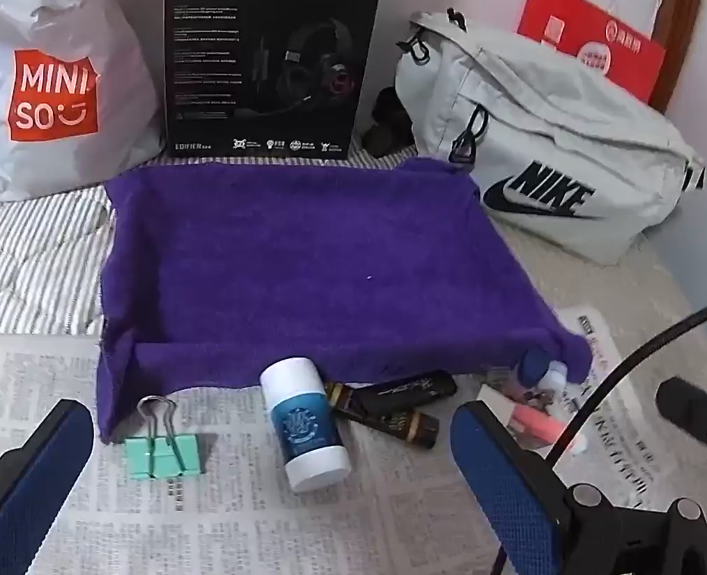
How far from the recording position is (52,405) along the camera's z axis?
21.8 centimetres

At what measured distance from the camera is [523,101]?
1.315 feet

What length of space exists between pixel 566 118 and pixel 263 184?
342mm

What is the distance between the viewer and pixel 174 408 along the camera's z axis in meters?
0.245

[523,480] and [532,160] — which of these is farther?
[532,160]

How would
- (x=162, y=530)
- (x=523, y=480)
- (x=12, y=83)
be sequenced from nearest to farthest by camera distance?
(x=523, y=480), (x=162, y=530), (x=12, y=83)

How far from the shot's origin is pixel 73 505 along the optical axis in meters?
0.183

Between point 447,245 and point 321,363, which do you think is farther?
point 447,245

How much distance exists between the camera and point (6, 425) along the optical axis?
19.6 cm

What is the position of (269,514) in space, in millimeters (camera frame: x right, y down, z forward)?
(-43, 129, 215)

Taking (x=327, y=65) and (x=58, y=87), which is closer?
(x=58, y=87)

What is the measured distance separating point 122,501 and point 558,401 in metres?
0.324

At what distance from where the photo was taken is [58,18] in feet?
0.685

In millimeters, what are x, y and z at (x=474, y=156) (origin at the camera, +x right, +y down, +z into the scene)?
(129, -134, 420)

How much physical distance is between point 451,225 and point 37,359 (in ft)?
1.278

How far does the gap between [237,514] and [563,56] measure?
526mm

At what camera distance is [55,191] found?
34.9cm

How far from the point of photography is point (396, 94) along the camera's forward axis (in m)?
0.523

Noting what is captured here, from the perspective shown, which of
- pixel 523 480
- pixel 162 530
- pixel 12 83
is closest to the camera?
pixel 523 480

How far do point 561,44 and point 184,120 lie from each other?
46.6 centimetres

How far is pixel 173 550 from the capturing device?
184mm

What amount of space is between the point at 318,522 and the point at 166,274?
0.708 ft

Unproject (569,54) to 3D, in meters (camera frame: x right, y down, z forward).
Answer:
(0.290, -0.287, 0.436)
